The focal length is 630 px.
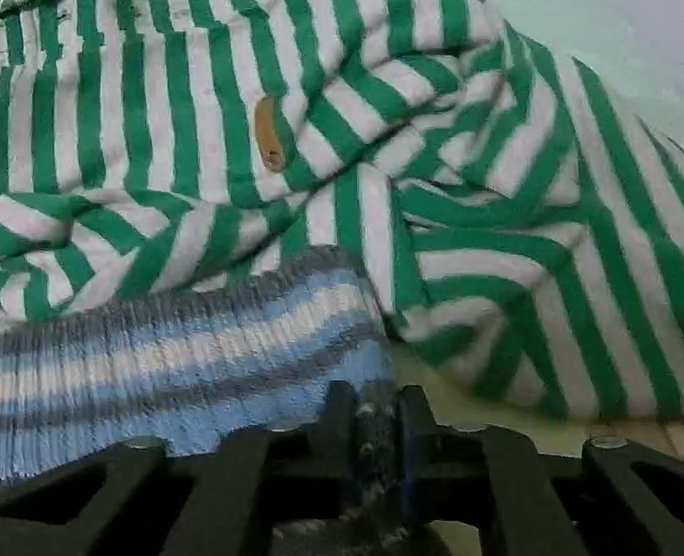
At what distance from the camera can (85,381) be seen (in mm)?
167

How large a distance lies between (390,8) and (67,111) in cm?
13.3

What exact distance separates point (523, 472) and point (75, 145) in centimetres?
21.0

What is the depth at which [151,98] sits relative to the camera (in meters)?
0.244

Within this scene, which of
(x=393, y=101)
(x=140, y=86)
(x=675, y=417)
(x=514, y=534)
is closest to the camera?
(x=514, y=534)

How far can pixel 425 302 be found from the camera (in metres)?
0.189

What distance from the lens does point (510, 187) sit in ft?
0.628

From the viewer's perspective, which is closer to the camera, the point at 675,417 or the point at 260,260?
the point at 675,417

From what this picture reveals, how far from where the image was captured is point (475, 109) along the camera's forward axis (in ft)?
0.664

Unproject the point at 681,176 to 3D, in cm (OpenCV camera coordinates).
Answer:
(12.6, -3.7, 21.0)

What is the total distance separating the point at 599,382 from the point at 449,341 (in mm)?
47

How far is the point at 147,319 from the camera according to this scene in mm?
183

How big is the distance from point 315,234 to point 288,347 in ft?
0.155

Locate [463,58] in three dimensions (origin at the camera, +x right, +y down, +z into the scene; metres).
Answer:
(0.042, -0.076, 0.209)

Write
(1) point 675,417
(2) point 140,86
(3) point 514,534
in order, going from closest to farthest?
(3) point 514,534 < (1) point 675,417 < (2) point 140,86

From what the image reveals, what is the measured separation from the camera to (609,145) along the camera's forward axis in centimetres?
22.7

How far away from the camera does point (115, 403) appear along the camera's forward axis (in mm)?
161

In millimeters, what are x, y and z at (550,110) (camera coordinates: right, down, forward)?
(76, -61, 218)

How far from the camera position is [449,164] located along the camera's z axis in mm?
202

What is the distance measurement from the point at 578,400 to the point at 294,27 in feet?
0.587

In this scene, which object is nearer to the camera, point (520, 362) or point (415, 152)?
point (520, 362)

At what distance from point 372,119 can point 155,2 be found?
0.141 meters

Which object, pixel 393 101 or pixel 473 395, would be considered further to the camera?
pixel 393 101
